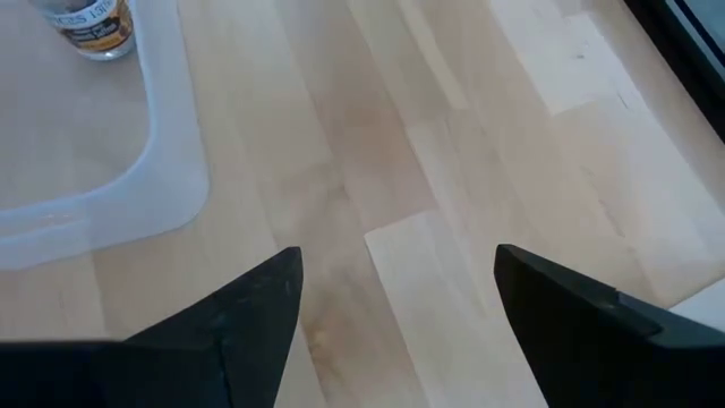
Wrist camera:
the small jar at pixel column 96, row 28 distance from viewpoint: 20.1cm.
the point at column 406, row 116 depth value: 23.0cm.
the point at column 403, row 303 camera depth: 19.8cm.
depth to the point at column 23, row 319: 18.5cm.
